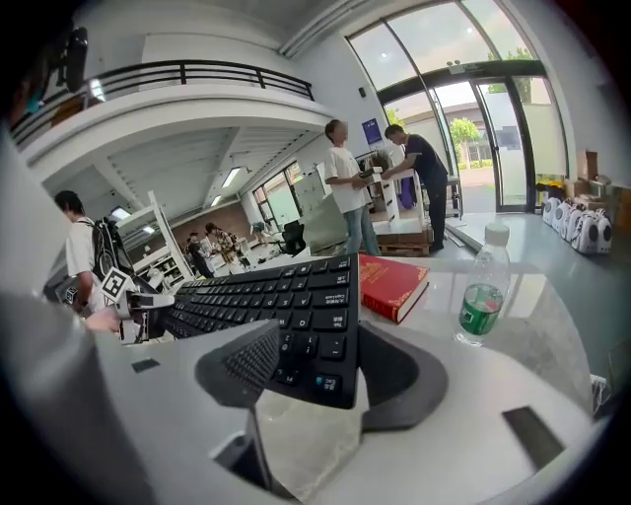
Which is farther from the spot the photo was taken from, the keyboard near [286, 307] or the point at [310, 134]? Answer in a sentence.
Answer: The point at [310, 134], it's more distant.
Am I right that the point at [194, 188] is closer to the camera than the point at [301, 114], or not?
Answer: nope
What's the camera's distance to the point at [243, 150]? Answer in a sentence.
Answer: I'd say 2.78 m.
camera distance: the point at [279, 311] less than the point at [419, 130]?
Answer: yep
